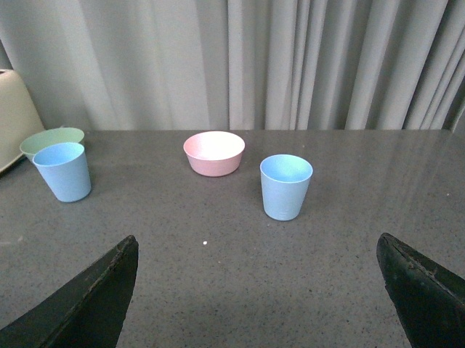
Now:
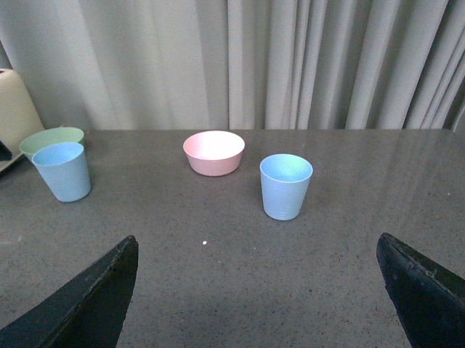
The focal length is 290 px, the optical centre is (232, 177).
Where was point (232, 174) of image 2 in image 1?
[232, 174]
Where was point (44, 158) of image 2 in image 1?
[45, 158]
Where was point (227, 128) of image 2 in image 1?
[227, 129]
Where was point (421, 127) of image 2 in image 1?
[421, 127]
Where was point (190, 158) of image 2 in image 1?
[191, 158]
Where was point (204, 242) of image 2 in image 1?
[204, 242]
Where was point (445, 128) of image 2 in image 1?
[444, 129]
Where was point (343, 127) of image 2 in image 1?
[343, 128]
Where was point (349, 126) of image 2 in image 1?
[349, 127]
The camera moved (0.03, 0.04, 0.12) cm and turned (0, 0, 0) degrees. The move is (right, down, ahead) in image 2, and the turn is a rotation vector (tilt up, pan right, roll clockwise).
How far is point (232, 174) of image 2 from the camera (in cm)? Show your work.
Same point in image 1: (232, 174)
Lens distortion: small
Corrected for the turn = (232, 174) rotated by (0, 0, 0) degrees = (232, 174)
Disparity in x = 232 - 232 = 0 px, too small to triangulate
Depth by eye ≈ 57.9 cm
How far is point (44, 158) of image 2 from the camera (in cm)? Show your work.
Same point in image 1: (45, 158)
Lens distortion: small
Corrected for the turn = (45, 158) rotated by (0, 0, 0) degrees = (45, 158)
Disparity in x = 45 - 44 = 1 px, too small to triangulate
Depth by eye ≈ 49.4 cm
